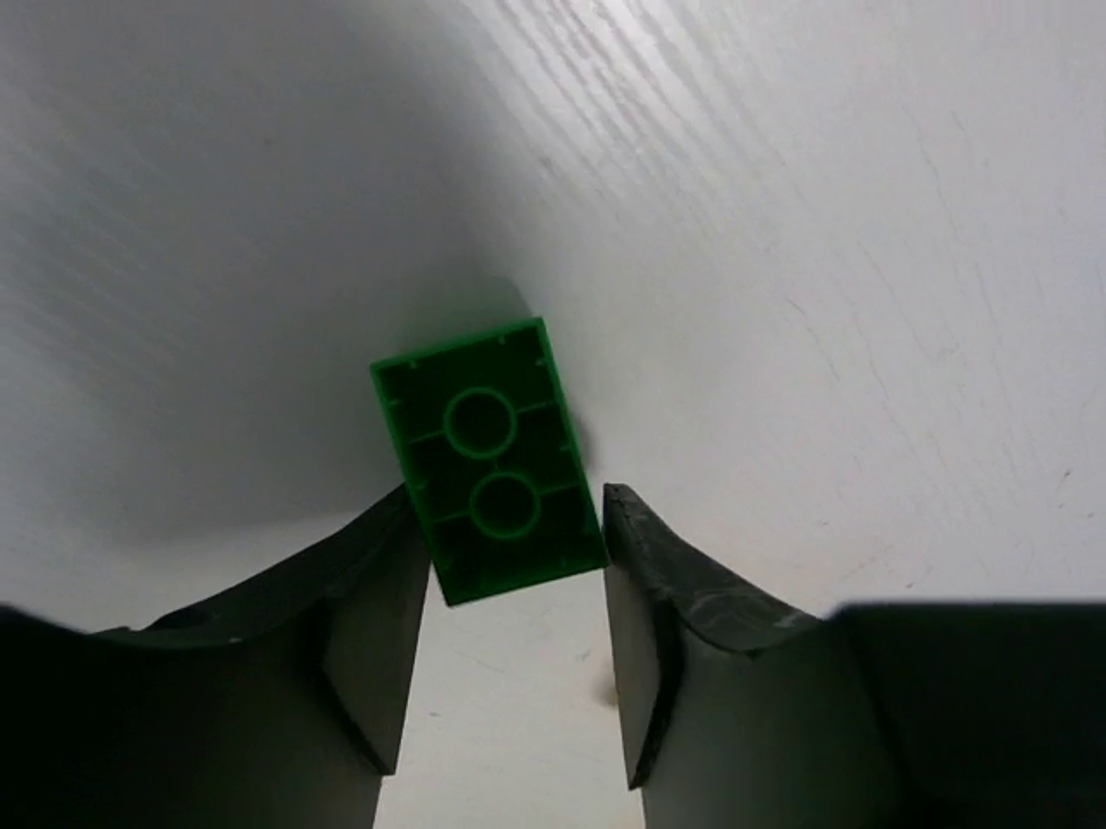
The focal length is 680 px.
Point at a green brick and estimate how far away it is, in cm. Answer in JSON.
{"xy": [474, 406], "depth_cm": 12.2}
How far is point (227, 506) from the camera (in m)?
0.143
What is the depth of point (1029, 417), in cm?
19.0
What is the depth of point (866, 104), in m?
0.118
